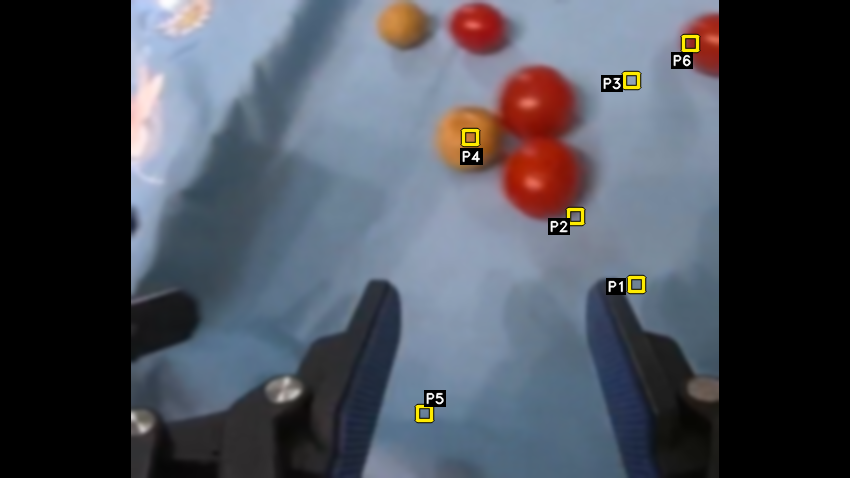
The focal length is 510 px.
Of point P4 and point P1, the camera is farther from point P4.
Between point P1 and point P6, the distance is four inches.
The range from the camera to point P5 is seven inches.
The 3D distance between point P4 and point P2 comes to two inches.
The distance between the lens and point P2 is seven inches.
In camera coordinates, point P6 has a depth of seven inches.
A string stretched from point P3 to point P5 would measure six inches.
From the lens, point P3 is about eight inches away.
